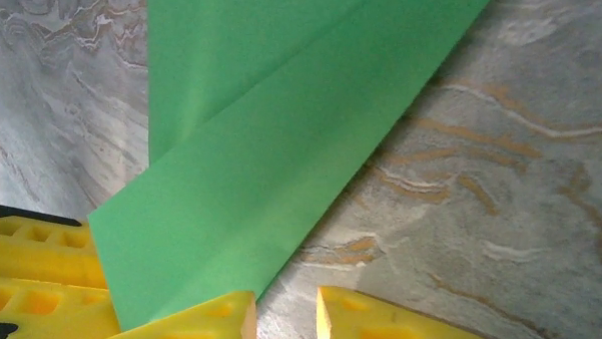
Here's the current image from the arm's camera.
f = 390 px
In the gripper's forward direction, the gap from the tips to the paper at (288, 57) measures 1.7 cm.
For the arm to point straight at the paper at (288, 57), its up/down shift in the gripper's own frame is 5.5 cm up.
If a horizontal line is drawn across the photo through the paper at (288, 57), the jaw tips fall below it.
